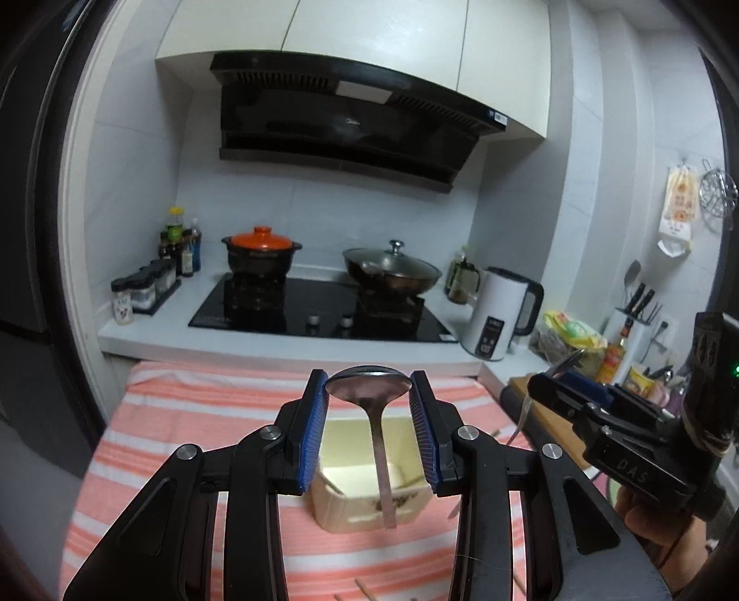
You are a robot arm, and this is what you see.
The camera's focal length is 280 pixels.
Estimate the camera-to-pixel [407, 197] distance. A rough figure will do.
Approximately 110 cm.

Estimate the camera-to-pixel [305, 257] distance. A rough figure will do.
Approximately 112 cm.

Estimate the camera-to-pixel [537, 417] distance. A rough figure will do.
Approximately 51 cm.

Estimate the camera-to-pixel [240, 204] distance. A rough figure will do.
Approximately 97 cm.

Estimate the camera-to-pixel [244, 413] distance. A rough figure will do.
Approximately 48 cm.

